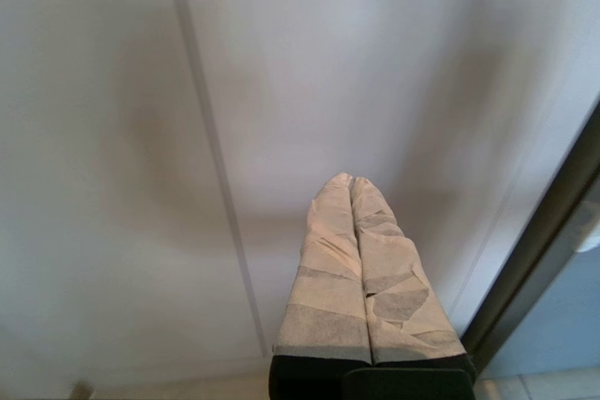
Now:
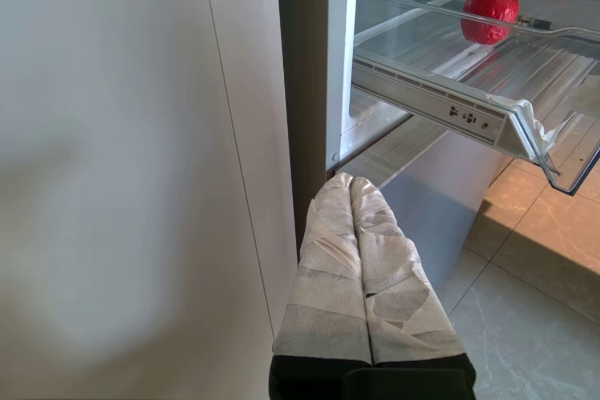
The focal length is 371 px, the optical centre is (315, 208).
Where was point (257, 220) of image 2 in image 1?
[452, 145]
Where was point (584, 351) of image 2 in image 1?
out of view
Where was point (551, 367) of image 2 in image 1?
out of view
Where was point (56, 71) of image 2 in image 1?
out of view
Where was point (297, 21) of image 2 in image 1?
out of view
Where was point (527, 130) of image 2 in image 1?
out of view
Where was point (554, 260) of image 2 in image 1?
out of view
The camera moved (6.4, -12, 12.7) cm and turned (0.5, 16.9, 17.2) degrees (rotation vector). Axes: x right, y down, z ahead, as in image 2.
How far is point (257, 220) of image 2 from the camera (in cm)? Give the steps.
Same point in image 1: (452, 145)
Lens distortion: small
Corrected for the turn = (452, 145) rotated by (-0.5, -16.9, -17.2) degrees = (316, 132)
Parallax in y = 132 - 220 = -88 px
Pixels from centre = 132 - 208 = -76 px
Depth = (focal length · move down - pixels from centre · move ahead) / parallax = (371 · (-12) - (-76) · 12.7) / (-88) = (-4452 - (-965.2)) / (-88) = -3486.8 / (-88) = 39.6 cm
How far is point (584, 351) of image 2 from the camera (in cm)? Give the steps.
Same point in image 1: out of view, so can't triangulate
Estimated depth ≈ 103.9 cm
